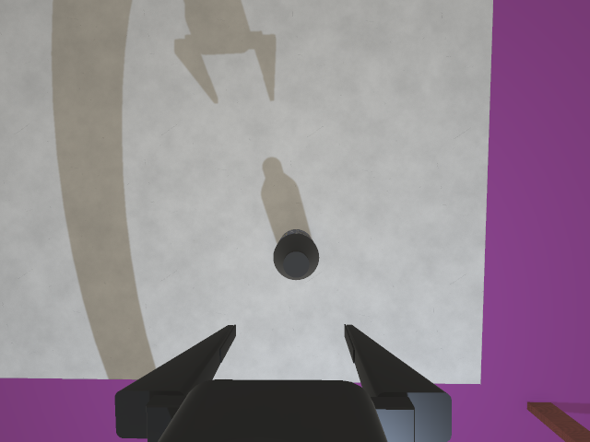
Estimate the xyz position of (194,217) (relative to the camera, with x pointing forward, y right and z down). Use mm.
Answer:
(452, -179, -6)

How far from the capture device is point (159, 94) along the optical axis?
1.463 ft

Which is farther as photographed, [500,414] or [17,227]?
[500,414]

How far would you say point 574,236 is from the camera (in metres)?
1.398

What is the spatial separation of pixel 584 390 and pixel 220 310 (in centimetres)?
214.9

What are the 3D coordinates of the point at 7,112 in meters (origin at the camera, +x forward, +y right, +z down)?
(0.448, -0.504, -0.190)

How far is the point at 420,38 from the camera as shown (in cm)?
44.1

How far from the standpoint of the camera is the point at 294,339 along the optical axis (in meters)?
0.458

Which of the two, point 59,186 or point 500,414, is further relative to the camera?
point 500,414

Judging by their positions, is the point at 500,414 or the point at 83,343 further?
the point at 500,414

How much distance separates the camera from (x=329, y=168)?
1.472ft

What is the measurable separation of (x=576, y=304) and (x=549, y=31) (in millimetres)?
1488

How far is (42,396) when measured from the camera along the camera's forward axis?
143.5 centimetres

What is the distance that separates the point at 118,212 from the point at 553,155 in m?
1.984

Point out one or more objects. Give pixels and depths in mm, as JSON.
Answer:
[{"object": "bottle", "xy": [296, 258], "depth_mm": 291}]

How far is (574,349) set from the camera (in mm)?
1416

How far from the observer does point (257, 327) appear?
0.457 metres

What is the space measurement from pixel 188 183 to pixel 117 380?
62.75 inches
